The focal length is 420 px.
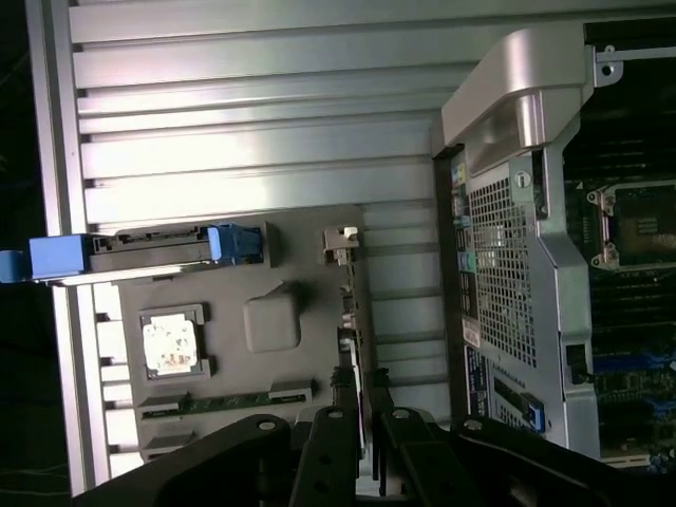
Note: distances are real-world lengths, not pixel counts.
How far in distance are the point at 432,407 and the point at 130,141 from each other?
0.360 metres

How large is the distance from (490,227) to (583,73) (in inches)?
4.26

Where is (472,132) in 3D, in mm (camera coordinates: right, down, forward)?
(92, -85, 281)

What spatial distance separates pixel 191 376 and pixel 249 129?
0.220m

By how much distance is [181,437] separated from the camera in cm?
35.9

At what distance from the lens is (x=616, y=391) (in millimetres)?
359

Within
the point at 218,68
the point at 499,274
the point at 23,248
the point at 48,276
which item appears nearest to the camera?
the point at 48,276

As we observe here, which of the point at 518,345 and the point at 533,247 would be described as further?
the point at 518,345

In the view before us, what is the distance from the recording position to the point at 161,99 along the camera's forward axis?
366 millimetres

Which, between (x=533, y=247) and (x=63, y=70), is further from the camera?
(x=63, y=70)

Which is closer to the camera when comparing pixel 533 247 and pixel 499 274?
pixel 533 247

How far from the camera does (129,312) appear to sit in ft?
1.189

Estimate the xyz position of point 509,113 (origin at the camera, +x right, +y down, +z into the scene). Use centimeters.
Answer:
(9.4, -7.9, 22.6)

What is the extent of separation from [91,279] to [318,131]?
225mm

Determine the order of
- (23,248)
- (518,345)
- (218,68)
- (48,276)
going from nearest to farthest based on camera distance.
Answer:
(48,276), (518,345), (218,68), (23,248)

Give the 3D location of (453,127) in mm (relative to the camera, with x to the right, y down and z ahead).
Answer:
(83, -94, 295)

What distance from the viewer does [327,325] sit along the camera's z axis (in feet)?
1.206

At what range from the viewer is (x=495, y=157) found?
269mm

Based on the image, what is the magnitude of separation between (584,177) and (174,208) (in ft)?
1.172

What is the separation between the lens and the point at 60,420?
123.6cm

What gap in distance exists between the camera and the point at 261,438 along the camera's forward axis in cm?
9.5

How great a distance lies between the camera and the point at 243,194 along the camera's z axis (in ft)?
1.209

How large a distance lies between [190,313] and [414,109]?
0.863ft
